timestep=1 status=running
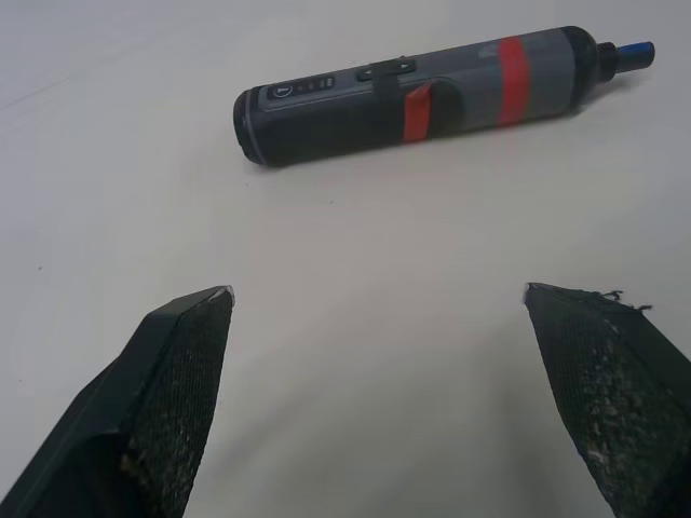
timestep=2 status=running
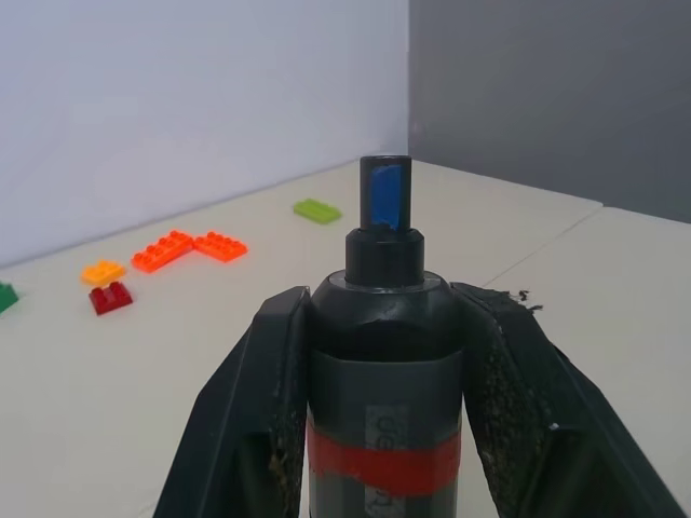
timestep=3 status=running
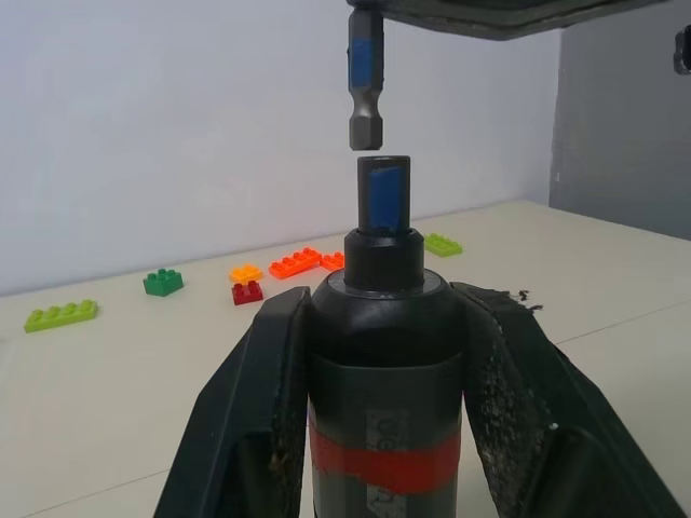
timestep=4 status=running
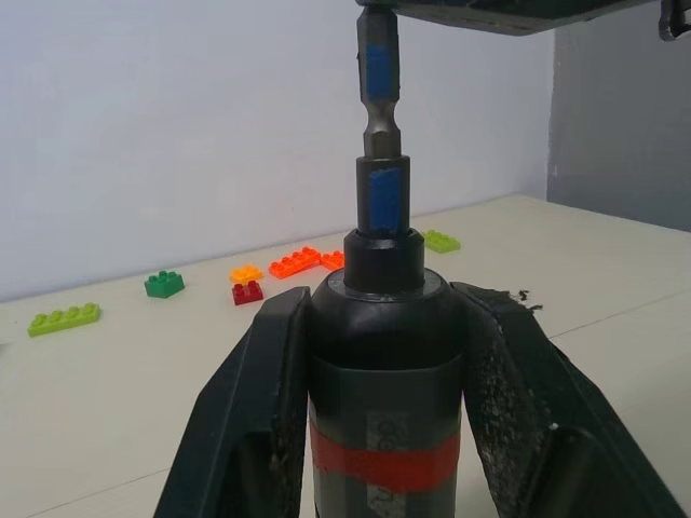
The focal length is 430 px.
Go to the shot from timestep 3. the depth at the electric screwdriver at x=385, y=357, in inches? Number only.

3.1

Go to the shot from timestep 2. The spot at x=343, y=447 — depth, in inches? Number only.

3.3

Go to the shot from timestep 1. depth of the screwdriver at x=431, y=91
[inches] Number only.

6.5

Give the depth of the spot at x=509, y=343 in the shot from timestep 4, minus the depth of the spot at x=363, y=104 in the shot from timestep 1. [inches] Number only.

-3.9

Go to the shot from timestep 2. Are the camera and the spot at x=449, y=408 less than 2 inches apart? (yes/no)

No.

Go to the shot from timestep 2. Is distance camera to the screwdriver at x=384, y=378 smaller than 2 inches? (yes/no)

No.

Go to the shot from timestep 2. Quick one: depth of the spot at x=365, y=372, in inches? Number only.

3.1

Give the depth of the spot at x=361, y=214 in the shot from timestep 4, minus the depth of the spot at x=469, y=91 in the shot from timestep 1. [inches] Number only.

-3.1

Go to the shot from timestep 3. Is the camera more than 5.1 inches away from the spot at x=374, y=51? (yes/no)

No.

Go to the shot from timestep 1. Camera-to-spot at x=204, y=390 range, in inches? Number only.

3.2

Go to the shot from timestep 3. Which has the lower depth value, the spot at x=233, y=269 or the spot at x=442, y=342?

spot at x=442, y=342

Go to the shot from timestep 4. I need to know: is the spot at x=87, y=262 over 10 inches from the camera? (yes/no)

Yes.

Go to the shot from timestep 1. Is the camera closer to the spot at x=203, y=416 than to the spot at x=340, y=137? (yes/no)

Yes.

